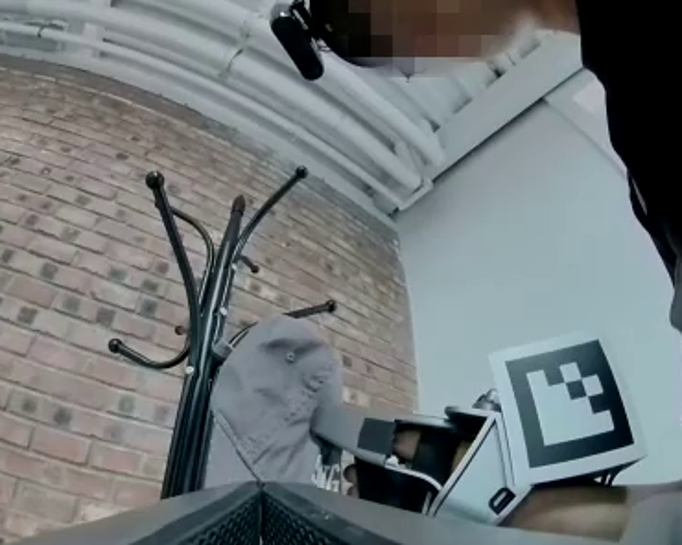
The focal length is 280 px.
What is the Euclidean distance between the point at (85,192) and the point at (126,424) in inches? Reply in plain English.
Measured point to point, the point at (85,192) and the point at (126,424) are 25.1 inches apart.
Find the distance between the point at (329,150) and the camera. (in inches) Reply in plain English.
Measured from the camera, the point at (329,150) is 52.3 inches away.
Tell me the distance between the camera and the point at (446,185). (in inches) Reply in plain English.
Relative to the camera, the point at (446,185) sits at a depth of 65.8 inches.
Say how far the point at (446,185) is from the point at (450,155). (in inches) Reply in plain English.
Measured in 3D, the distance from the point at (446,185) to the point at (450,155) is 6.5 inches.
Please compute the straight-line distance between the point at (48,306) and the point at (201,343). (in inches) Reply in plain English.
The Euclidean distance from the point at (48,306) to the point at (201,343) measures 17.0 inches.
